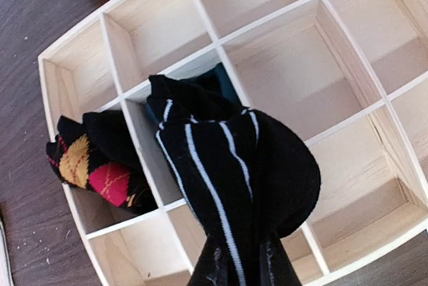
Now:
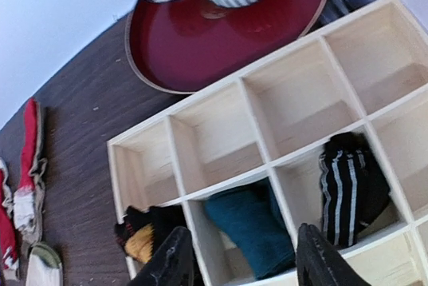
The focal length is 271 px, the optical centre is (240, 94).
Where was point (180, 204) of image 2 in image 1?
[119, 108]
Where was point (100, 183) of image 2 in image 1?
[32, 115]
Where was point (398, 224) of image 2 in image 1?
[369, 106]
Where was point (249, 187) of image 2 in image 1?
[196, 80]
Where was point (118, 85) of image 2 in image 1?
[50, 8]
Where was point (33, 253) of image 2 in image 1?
out of view
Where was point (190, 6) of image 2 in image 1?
out of view
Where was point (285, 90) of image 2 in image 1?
out of view
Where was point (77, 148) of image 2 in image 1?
[8, 84]
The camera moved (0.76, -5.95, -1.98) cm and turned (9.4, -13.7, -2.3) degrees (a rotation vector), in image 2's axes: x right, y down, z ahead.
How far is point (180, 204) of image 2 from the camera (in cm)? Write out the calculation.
Match in image 1: (119, 108)
Lens distortion: too large to triangulate
Estimated depth ≈ 23.0 cm
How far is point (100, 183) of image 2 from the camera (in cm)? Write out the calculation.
Match in image 1: (32, 115)
Lens distortion: too large to triangulate
Estimated depth ≈ 33.4 cm
